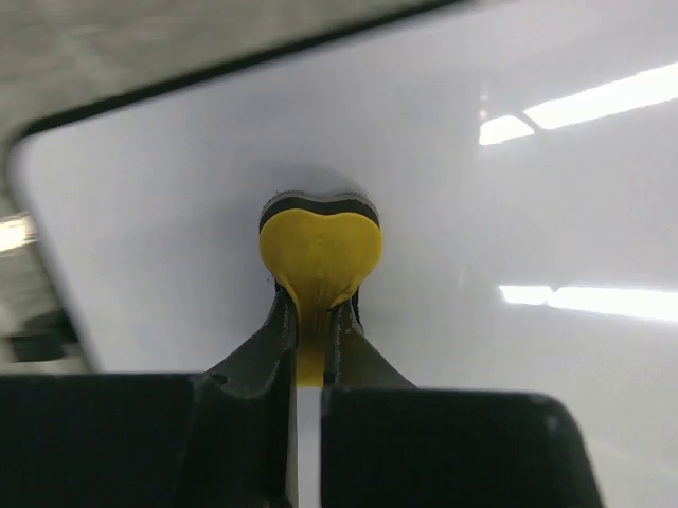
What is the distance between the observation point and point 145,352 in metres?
0.188

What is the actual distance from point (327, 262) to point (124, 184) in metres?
0.108

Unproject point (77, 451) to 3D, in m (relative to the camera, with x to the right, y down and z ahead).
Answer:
(-0.019, 0.014, 0.030)

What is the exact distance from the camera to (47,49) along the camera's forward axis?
18.0cm

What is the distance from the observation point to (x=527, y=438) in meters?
0.030

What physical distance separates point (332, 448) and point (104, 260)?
7.18 inches

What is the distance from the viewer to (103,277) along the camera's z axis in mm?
182

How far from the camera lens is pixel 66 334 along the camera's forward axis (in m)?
0.193

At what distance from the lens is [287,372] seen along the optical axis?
0.272ft

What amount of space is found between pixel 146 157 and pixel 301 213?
9.2 centimetres

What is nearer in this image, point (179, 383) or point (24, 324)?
point (179, 383)

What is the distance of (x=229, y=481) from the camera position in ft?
0.156

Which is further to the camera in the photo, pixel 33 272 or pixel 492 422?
pixel 33 272

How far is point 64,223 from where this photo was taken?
0.582ft

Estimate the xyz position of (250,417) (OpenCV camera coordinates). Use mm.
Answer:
(-9, 18, 45)

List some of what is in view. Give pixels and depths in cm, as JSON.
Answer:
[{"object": "small yellow heart-shaped eraser", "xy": [319, 254], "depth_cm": 11.6}]

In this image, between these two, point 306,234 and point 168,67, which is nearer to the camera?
point 306,234
